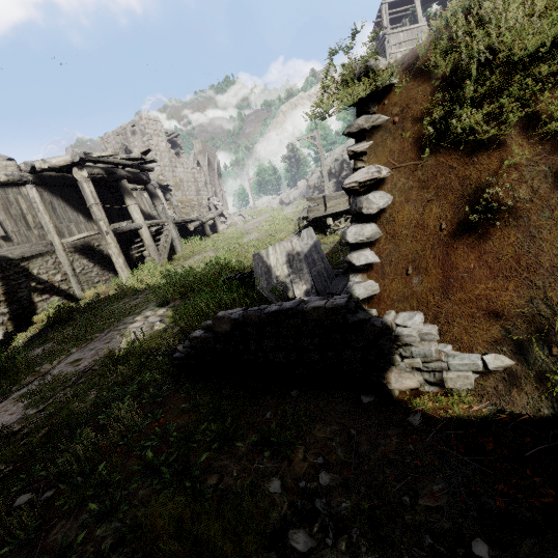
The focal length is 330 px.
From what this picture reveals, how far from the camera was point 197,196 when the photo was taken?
31.6 m

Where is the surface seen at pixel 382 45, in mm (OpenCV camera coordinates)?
(8470, -19321, 28893)

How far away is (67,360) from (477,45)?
7241mm

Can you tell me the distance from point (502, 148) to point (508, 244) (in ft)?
2.54

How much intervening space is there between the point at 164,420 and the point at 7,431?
2125 mm

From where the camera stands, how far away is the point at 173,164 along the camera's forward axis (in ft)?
95.9

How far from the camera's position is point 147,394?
13.5 feet

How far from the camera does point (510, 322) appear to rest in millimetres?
2710

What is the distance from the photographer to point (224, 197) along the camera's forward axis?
42137 mm

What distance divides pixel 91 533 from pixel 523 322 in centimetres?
372

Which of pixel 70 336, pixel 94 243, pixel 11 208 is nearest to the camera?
pixel 70 336

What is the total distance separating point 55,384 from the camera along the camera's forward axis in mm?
4840

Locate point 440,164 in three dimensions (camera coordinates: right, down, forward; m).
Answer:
(1.43, -1.01, 3.08)

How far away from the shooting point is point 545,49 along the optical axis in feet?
8.96

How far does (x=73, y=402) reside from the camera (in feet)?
14.3

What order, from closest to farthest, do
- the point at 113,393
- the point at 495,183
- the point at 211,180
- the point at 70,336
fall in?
the point at 495,183 < the point at 113,393 < the point at 70,336 < the point at 211,180

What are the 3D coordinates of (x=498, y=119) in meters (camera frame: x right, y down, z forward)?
(1.77, -1.28, 2.85)

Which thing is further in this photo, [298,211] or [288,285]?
[298,211]

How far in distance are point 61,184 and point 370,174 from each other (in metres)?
14.1

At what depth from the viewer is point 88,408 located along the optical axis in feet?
13.7

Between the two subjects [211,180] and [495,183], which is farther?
[211,180]

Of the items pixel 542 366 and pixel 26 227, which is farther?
pixel 26 227

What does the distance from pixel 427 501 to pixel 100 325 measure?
744cm
